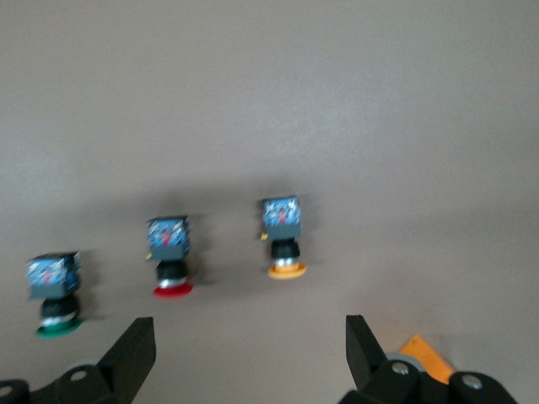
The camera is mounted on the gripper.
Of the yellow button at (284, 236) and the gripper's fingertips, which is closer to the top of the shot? the yellow button at (284, 236)
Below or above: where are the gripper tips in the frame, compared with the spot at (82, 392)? above
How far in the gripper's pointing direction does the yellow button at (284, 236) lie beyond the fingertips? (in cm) 15.8 cm
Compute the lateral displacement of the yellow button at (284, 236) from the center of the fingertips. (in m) right by 0.025 m
